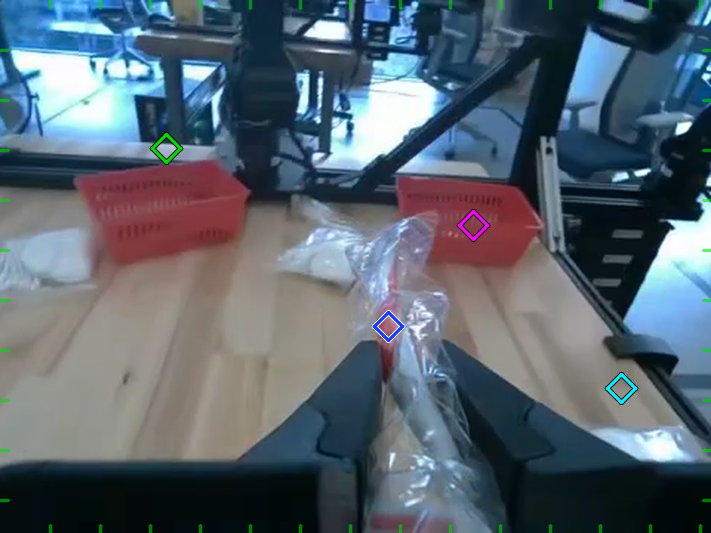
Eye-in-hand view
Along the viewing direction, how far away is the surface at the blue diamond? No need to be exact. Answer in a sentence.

The surface at the blue diamond is at a depth of 108mm.

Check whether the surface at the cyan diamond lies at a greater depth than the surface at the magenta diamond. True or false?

False.

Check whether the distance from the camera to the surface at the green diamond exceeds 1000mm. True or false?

False.

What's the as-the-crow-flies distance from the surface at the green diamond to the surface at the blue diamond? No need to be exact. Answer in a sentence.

Measured point to point, the surface at the green diamond and the surface at the blue diamond are 760mm apart.

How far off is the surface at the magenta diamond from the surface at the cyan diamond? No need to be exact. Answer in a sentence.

The straight-line distance between the surface at the cyan diamond and the surface at the magenta diamond is 207mm.

